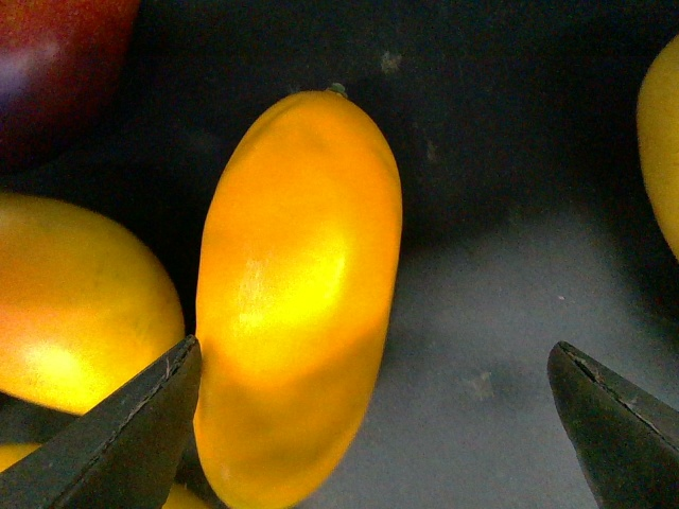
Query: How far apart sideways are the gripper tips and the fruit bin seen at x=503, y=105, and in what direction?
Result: 4.8 cm to the right
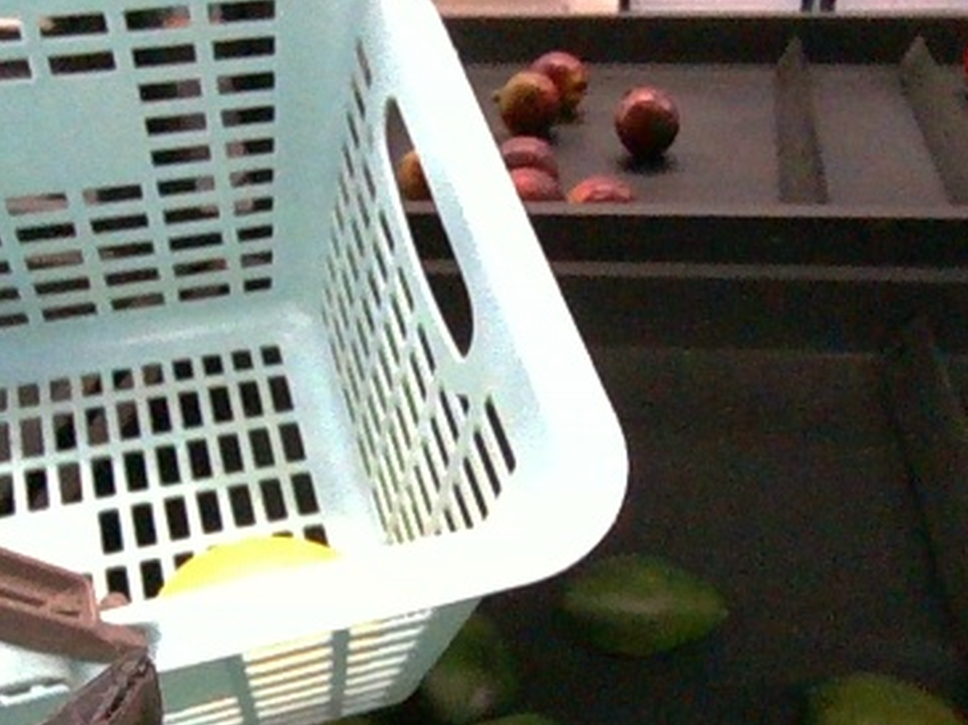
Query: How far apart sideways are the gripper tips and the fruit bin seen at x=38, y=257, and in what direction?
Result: 21.3 cm to the left
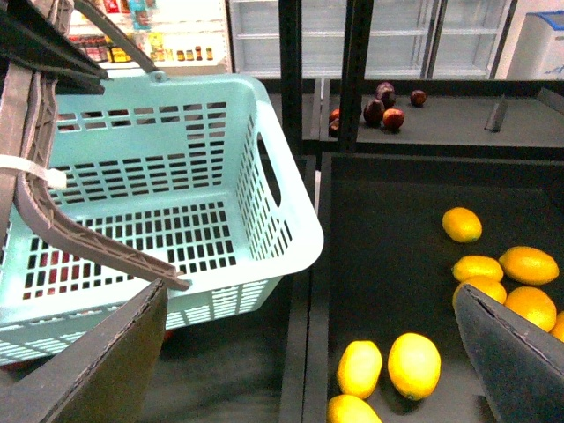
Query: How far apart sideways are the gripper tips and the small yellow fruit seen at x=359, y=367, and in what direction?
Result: 9.3 cm to the right
